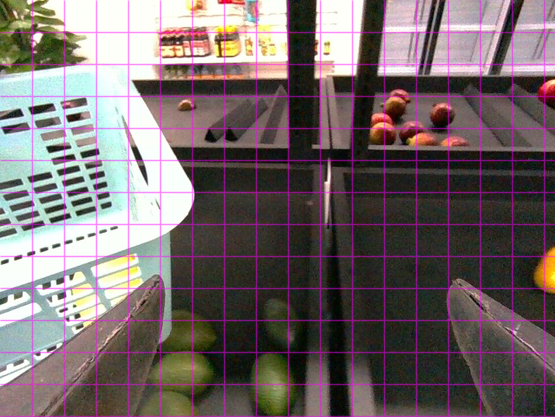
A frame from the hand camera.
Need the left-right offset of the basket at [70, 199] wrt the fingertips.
Maybe 26.2 centimetres left.

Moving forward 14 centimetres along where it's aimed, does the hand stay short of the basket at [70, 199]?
yes

